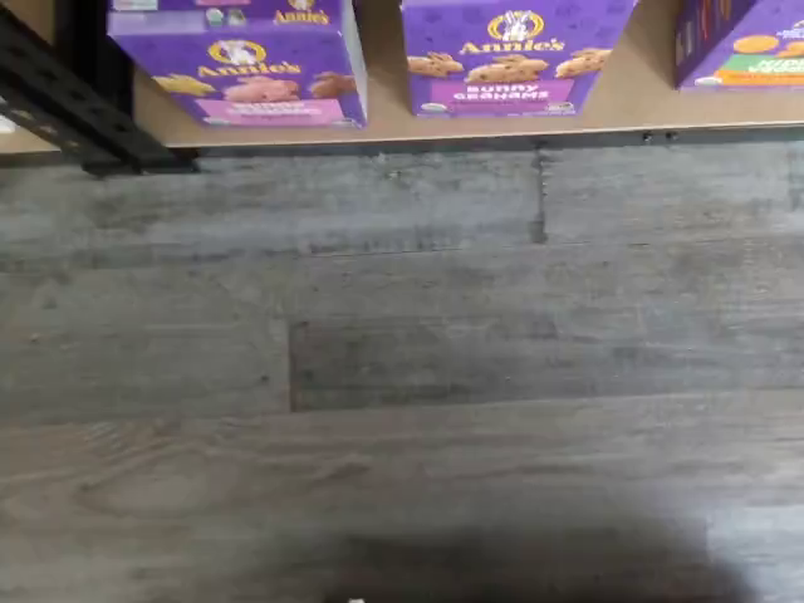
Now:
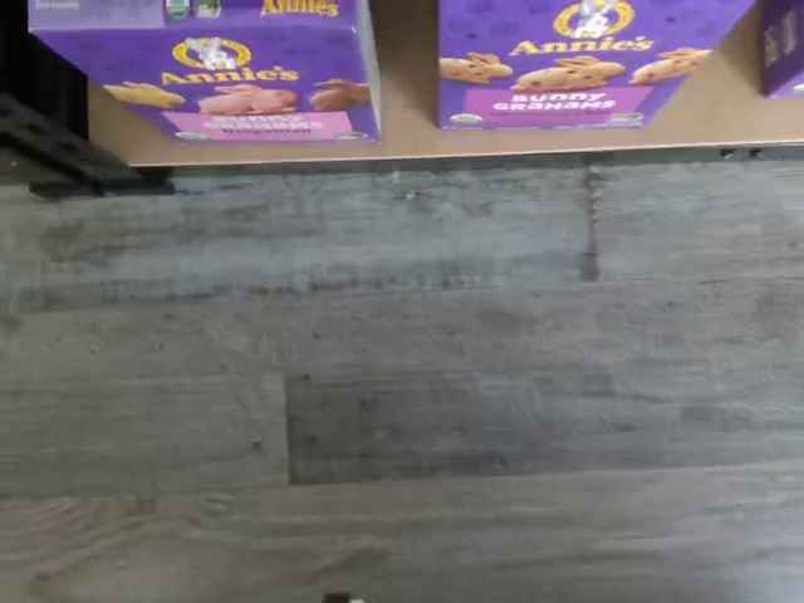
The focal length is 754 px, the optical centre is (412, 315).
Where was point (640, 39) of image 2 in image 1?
[554, 41]
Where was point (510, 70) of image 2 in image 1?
[461, 66]
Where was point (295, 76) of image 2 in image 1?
[298, 69]
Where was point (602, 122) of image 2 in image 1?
[542, 110]
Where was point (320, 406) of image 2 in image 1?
[317, 346]
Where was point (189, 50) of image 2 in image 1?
[220, 50]
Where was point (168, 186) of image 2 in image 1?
[195, 166]
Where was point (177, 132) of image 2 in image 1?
[206, 117]
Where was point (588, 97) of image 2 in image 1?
[526, 88]
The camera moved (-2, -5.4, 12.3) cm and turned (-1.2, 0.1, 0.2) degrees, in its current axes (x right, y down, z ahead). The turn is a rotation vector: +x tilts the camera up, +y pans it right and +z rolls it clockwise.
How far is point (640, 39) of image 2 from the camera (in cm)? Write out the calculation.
In image 1: (554, 41)
Lens distortion: small
Corrected for the turn = (554, 41) rotated by (1.2, -0.1, -0.2) degrees = (553, 23)
Shift in x = 553 - 640 = -87 px
Pixels from centre = 553 - 412 = 141 px
Depth = (focal length * move right - pixels from centre * move ahead) / shift = (754 * (-2) - 141 * 12.3) / (-87) = (-1508 - 1734.3) / (-87) = -3242.3 / (-87) = 37.3 cm
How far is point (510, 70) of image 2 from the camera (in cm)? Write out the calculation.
In image 1: (461, 66)
Lens distortion: small
Corrected for the turn = (461, 66) rotated by (1.2, -0.1, -0.2) degrees = (459, 48)
Shift in x = 459 - 510 = -51 px
Pixels from centre = 459 - 412 = 47 px
Depth = (focal length * move right - pixels from centre * move ahead) / shift = (754 * (-2) - 47 * 12.3) / (-51) = (-1508 - 578.1) / (-51) = -2086.1 / (-51) = 40.9 cm
